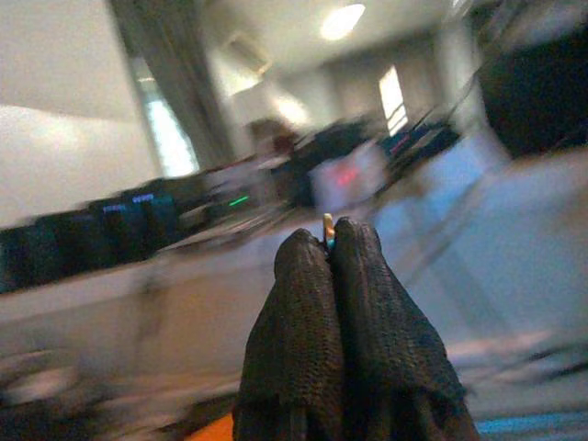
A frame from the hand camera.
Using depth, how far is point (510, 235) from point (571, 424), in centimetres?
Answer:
~18.5 centimetres
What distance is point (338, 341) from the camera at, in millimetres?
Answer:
It's roughly 62 millimetres from the lens.
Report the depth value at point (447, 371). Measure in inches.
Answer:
It's roughly 2.4 inches from the lens.
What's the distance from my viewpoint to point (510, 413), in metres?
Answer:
Approximately 0.376 metres.
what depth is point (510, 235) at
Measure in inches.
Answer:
Depth: 15.6 inches.
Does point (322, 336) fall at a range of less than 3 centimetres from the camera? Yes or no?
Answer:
no
